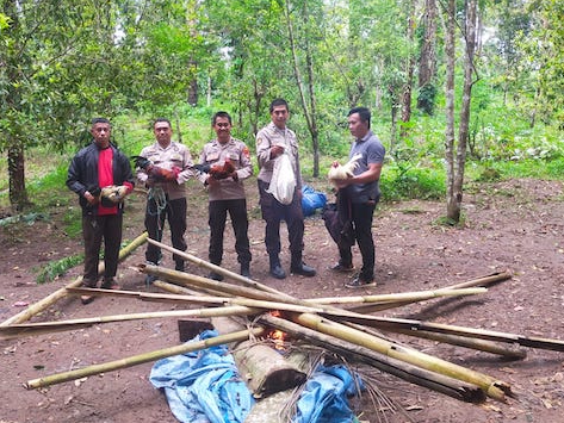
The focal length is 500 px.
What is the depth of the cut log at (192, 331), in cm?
463.3
